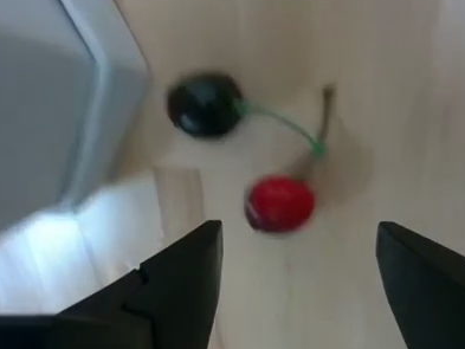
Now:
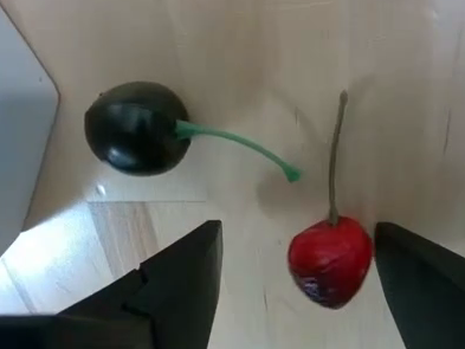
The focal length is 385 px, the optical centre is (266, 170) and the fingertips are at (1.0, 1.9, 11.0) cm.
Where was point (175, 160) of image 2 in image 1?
[230, 127]
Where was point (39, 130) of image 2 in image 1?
[132, 99]
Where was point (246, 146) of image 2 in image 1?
[285, 124]
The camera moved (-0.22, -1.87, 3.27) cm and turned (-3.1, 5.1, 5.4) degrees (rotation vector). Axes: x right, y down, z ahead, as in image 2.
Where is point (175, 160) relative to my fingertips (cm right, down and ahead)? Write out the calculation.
In image 1: (230, 127)
Lens distortion: small
With the camera's turn undone = (230, 127) rotated by (3.1, -5.1, -5.4) degrees = (190, 110)
Parallax in y = 110 - 160 = -50 px
Pixels from centre = 110 - 170 = -60 px
Depth = (focal length × move down - pixels from centre × move ahead) / parallax = (385 × (-1.87) - (-60) × 3.27) / (-50) = (-719.95 - (-196.2)) / (-50) = -523.75 / (-50) = 10.5 cm
Right of the camera = (x - centre x) × depth / focal length = (175 - 266) × 10.5 / 385 = -2.5 cm
Down from the camera = (y - centre y) × depth / focal length = (160 - 170) × 10.5 / 385 = -0.3 cm
From the fingertips = (right, down, depth) - fingertips = (-2.5, -0.3, 10.5) - (1.0, 1.9, 11.0) = (-3.5, -2.2, -0.5) cm
Between the fingers? no
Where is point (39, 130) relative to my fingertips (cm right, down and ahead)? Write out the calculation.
In image 1: (132, 99)
Lens distortion: small
With the camera's turn undone = (132, 99) rotated by (3.1, -5.1, -5.4) degrees = (83, 89)
Parallax in x = 83 - 39 = 44 px
Pixels from centre = 83 - 266 = -183 px
Depth = (focal length × move right - pixels from centre × move ahead) / parallax = (385 × (-0.22) - (-183) × 3.27) / 44 = (-84.7 - (-598.41)) / 44 = 513.71 / 44 = 11.7 cm
Right of the camera = (x - centre x) × depth / focal length = (39 - 266) × 11.7 / 385 = -6.9 cm
Down from the camera = (y - centre y) × depth / focal length = (130 - 170) × 11.7 / 385 = -1.2 cm
From the fingertips = (right, down, depth) - fingertips = (-6.9, -1.2, 11.7) - (1.0, 1.9, 11.0) = (-7.9, -3.1, 0.7) cm
Between the fingers? no
